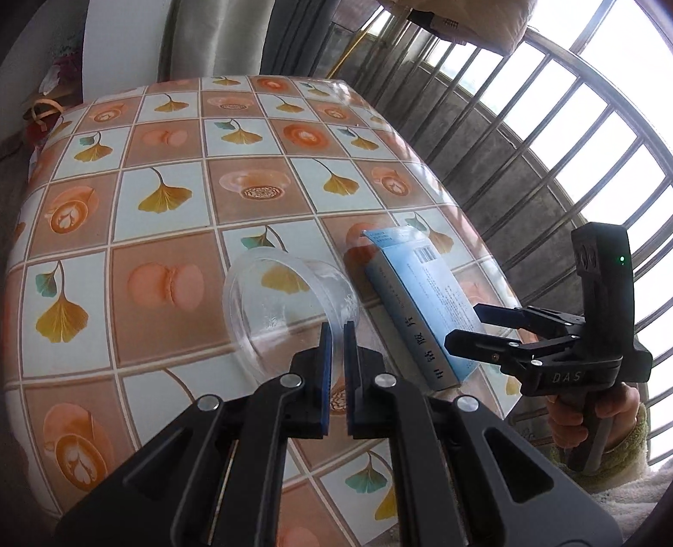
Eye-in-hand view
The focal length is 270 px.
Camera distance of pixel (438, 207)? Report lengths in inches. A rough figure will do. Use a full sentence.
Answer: Looking through the camera, pixel (438, 207) is about 14 inches away.
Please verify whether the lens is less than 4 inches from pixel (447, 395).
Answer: No
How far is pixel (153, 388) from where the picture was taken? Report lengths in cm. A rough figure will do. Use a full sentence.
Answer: Measured from the camera, pixel (153, 388) is 12 centimetres away.
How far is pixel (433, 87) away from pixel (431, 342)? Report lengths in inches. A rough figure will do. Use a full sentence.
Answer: Pixel (431, 342) lies at a distance from pixel (433, 87) of about 51 inches.
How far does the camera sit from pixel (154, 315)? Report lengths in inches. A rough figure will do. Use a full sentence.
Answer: The z-distance from the camera to pixel (154, 315) is 6 inches.
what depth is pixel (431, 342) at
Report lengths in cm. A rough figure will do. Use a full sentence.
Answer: Pixel (431, 342) sits 19 centimetres from the camera.
